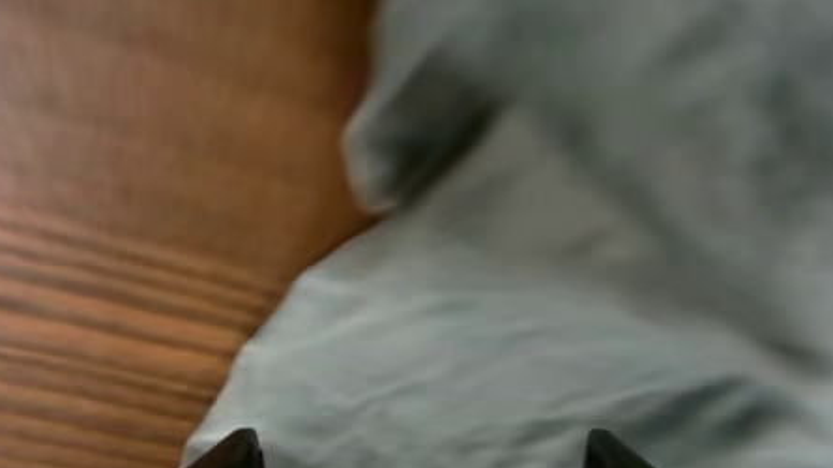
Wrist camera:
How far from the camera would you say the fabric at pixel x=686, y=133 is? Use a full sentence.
The distance from the camera to the fabric is 117 millimetres.

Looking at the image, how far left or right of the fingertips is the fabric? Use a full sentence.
The lateral move that lines the hand up with the fabric is 51 millimetres right.

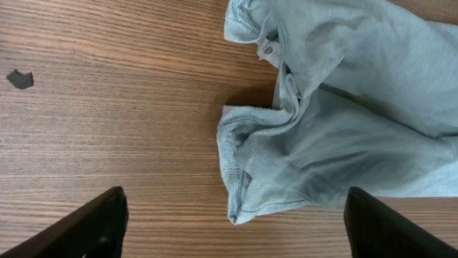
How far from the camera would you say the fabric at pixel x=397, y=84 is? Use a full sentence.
The distance from the camera to the fabric is 247 millimetres.

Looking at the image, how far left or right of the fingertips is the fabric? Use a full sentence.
The lateral move that lines the hand up with the fabric is 139 millimetres right.

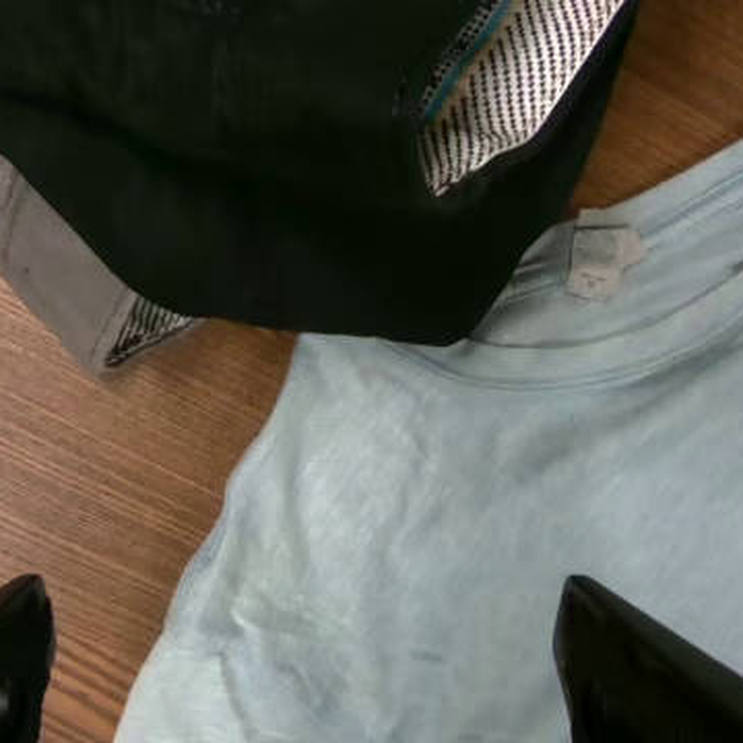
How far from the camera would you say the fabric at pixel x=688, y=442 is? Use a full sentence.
The distance from the camera to the fabric at pixel x=688, y=442 is 240 millimetres.

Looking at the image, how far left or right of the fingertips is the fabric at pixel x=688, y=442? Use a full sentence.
The lateral move that lines the hand up with the fabric at pixel x=688, y=442 is 137 millimetres right.

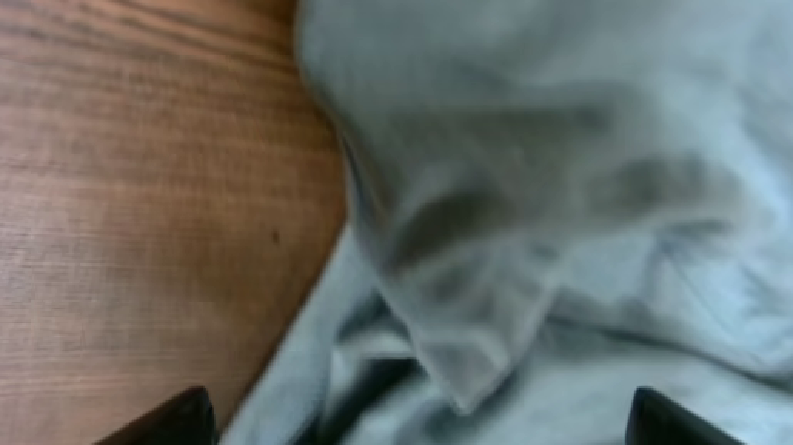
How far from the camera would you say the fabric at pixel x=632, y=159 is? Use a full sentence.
The distance from the camera to the fabric is 123 millimetres.

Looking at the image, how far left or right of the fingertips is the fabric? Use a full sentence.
The lateral move that lines the hand up with the fabric is 52 millimetres right.

